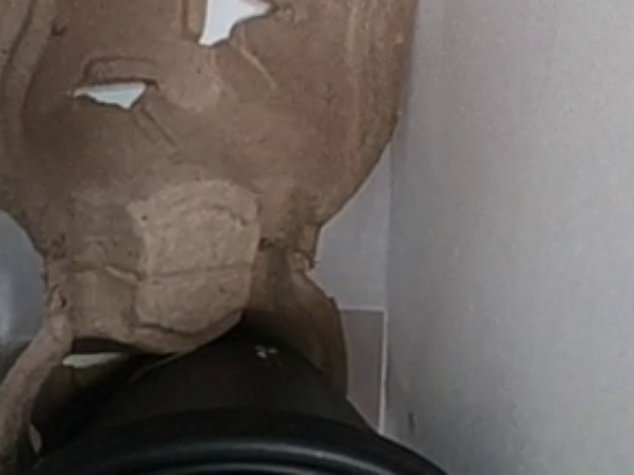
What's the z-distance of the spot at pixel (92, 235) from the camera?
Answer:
5.3 inches
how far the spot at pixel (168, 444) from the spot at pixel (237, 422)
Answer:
0.3 inches
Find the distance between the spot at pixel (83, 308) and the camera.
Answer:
5.2 inches
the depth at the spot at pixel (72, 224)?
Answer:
5.3 inches
